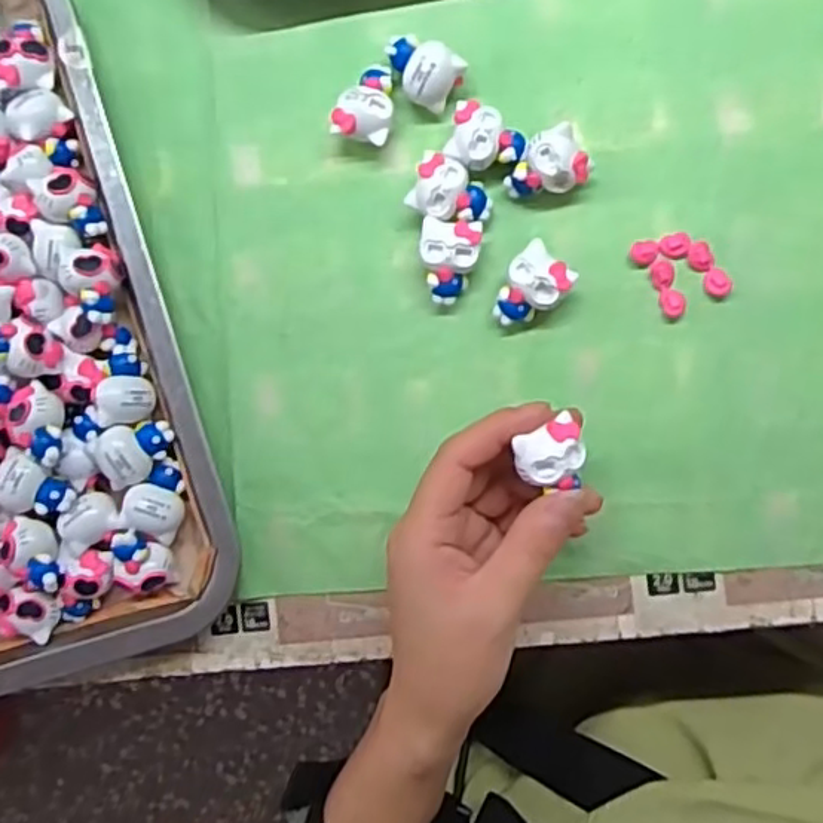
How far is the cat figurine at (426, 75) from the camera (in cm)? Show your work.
Edge pixels: (386, 46), (454, 90)
Actual size ≈ 3.4 cm
Size in the image = √((454 − 386)² + (90 − 46)²) = 81 px
Focal length ≈ 840 px
Depth = focal length × actual size / size in the image = 840 × 3.4 / 81 = 35.3 cm
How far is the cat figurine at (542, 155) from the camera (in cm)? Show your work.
Edge pixels: (506, 190), (586, 150)
Actual size ≈ 3.7 cm
Size in the image = √((586 − 506)² + (190 − 150)²) = 89 px
Depth = focal length × actual size / size in the image = 840 × 3.7 / 89 = 34.9 cm
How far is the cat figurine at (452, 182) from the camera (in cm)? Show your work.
Edge pixels: (403, 200), (490, 200)
Actual size ≈ 3.7 cm
Size in the image = 490 − 403 = 87 px
Depth = focal length × actual size / size in the image = 840 × 3.7 / 87 = 35.7 cm
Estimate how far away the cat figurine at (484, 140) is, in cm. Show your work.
Edge pixels: (444, 146), (526, 145)
Actual size ≈ 3.5 cm
Size in the image = √((526 − 444)² + (146 − 145)²) = 82 px
Depth = focal length × actual size / size in the image = 840 × 3.5 / 82 = 35.9 cm
